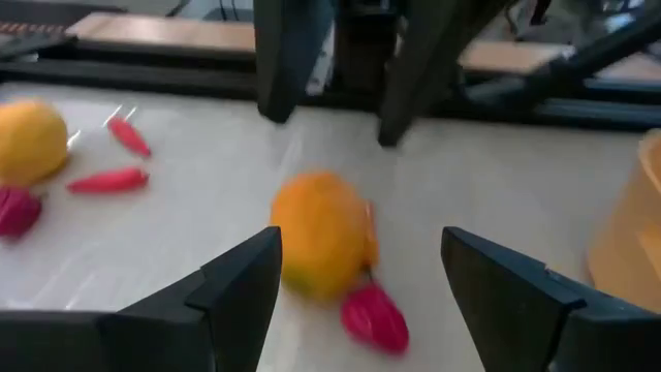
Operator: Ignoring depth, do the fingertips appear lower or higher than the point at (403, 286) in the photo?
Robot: higher
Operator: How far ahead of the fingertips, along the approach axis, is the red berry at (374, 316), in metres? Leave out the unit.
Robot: 0.037
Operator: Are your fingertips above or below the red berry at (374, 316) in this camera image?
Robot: above
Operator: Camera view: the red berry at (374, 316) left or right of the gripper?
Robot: right
